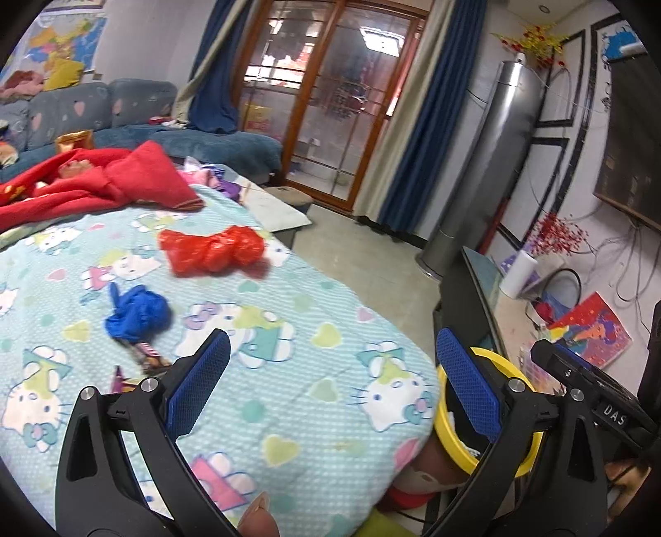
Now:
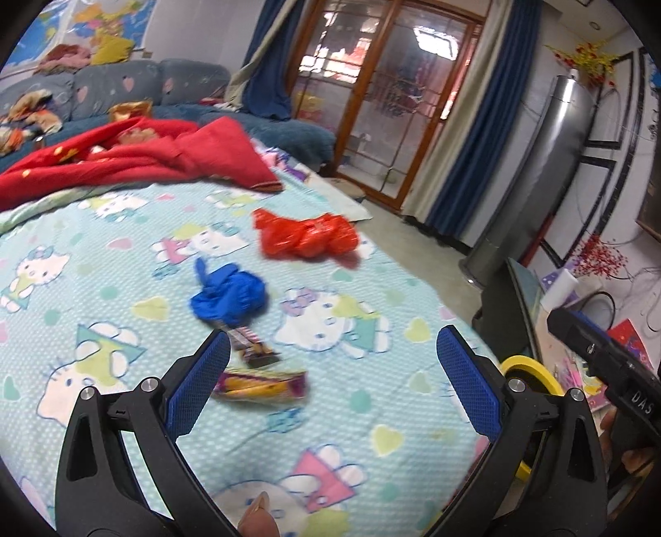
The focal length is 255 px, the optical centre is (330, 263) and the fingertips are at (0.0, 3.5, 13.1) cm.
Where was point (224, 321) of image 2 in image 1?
[125, 338]
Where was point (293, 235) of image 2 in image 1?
[198, 251]
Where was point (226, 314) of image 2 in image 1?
[125, 332]
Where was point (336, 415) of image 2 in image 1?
[227, 424]
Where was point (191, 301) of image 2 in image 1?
[106, 322]
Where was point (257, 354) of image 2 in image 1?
[153, 367]
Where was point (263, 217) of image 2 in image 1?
[167, 238]
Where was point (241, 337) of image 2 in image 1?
[140, 352]
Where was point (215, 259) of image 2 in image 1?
[130, 282]
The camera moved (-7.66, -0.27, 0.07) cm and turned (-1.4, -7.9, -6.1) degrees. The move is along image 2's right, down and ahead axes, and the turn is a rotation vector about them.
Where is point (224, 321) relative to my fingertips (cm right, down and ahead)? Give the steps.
In image 1: (125, 338)
Lens distortion: too large to triangulate
Depth ≈ 19.0 cm
Right of the camera ≈ -8.6 cm
Down from the camera ≈ 4.7 cm
Offset = (right, down, depth) - fingertips = (-8.6, 4.7, 19.0) - (0.0, 3.5, 13.1) = (-8.6, 1.2, 5.9) cm
Is that point where the fingertips would close? no
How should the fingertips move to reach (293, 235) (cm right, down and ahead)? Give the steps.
In image 1: (198, 251)
Lens distortion: too large to triangulate
Depth ≈ 30.6 cm
Right of the camera = (x - centre x) * depth / focal length = (293 - 330) * 30.6 / 255 = -4.4 cm
Down from the camera = (y - centre y) * depth / focal length = (235 - 263) * 30.6 / 255 = -3.4 cm
Offset = (right, down, depth) - fingertips = (-4.4, -3.4, 30.6) - (0.0, 3.5, 13.1) = (-4.4, -6.9, 17.5) cm
Is that point where the fingertips would close? no
